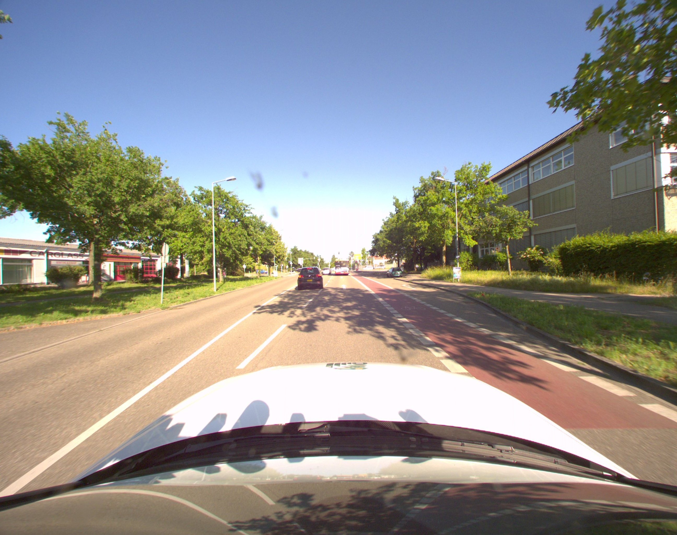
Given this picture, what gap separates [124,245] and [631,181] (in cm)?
4011

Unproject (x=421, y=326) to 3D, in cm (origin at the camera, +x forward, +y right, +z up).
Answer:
(662, 205, -156)

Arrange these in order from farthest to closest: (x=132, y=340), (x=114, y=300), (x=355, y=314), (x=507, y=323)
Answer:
1. (x=114, y=300)
2. (x=355, y=314)
3. (x=507, y=323)
4. (x=132, y=340)

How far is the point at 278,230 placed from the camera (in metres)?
45.6

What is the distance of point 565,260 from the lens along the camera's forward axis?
16.2 m

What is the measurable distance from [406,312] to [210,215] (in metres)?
20.2

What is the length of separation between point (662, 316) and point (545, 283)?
6971mm

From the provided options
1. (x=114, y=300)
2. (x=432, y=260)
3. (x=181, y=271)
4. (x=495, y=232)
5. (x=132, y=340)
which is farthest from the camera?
(x=432, y=260)

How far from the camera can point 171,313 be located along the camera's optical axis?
10247 mm

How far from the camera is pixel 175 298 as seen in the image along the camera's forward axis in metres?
14.0

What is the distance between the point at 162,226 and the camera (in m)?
14.0

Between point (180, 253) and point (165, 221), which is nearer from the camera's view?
point (165, 221)

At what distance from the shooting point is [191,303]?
532 inches

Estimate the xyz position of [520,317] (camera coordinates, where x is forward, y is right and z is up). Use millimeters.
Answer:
(6901, 4831, -1369)

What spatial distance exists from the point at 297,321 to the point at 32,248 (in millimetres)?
35581

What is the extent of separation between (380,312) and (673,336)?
6.19 m

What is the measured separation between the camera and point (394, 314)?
27.0 ft

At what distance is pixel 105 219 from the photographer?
39.0 ft

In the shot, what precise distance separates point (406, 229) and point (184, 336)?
119ft

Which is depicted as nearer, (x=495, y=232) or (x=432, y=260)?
(x=495, y=232)

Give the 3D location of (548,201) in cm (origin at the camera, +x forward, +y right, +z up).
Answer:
(2478, 2009, 619)

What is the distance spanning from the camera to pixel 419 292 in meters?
15.0

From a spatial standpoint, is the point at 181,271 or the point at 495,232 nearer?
the point at 495,232
